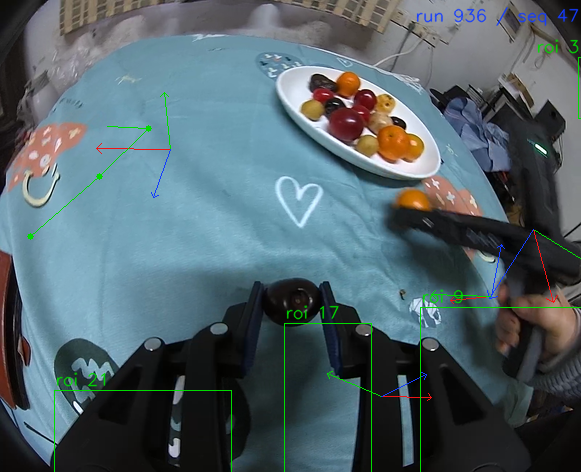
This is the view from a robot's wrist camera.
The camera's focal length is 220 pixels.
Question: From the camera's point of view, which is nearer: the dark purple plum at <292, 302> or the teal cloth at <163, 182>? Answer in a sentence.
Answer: In the depth comparison of the dark purple plum at <292, 302> and the teal cloth at <163, 182>, the closer one is the dark purple plum.

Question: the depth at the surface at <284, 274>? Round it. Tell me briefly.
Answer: The depth at the surface at <284, 274> is 16 centimeters.

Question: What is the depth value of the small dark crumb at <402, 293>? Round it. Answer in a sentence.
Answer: The camera is separated from the small dark crumb at <402, 293> by 18 centimeters.

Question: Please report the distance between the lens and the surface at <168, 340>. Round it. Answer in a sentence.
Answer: The distance between the lens and the surface at <168, 340> is 12 centimeters.

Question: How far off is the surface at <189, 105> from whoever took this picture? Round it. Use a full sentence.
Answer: The distance between the camera and the surface at <189, 105> comes out to 22 centimeters.

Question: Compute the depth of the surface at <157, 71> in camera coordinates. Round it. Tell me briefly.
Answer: The surface at <157, 71> is at a depth of 24 centimeters.

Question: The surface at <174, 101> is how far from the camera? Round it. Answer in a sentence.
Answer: From the viewpoint of this photo, the surface at <174, 101> is 22 centimeters away.

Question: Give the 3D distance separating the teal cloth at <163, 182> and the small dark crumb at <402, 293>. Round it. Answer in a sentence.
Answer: The real-world distance between the teal cloth at <163, 182> and the small dark crumb at <402, 293> is approximately 23 centimeters.

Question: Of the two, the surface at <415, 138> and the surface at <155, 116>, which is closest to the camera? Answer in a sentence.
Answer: Of the two, the surface at <415, 138> and the surface at <155, 116>, the one nearest the camera is the surface at <155, 116>.

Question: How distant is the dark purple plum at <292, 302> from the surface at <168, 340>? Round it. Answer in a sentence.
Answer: Between the surface at <168, 340> and the dark purple plum at <292, 302>, the distance is 9 centimeters.

